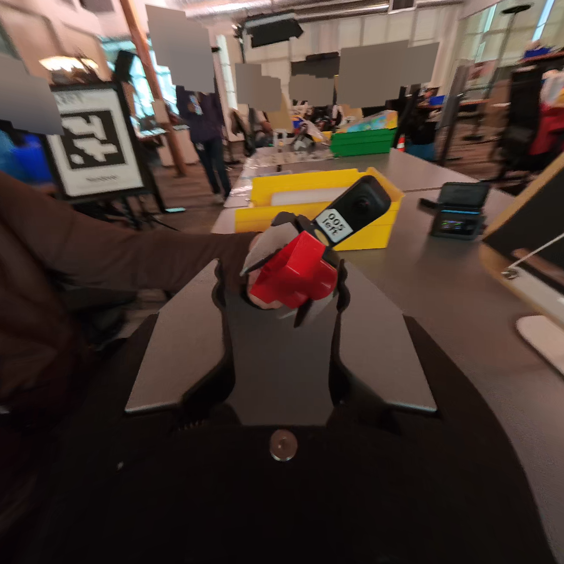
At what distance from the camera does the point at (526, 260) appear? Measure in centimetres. That's 22.2 centimetres.
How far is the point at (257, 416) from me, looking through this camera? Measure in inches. Depth: 9.0 inches.
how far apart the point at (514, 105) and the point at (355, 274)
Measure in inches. Roughly 116.6 inches in a straight line.
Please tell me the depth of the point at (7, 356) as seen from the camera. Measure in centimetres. Estimated at 29.6 centimetres.
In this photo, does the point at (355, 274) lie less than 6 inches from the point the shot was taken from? Yes
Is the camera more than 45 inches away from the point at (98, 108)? No
